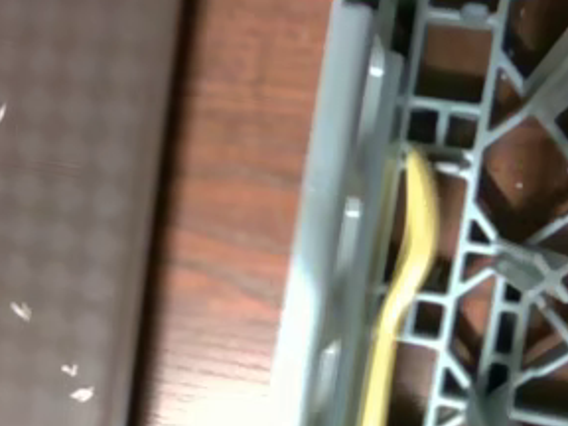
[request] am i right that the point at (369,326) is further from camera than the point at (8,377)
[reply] No
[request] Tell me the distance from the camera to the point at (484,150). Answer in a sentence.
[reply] I'd estimate 22.0 cm.
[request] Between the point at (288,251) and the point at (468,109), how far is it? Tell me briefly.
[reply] 8.4 cm
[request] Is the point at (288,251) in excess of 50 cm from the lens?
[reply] No
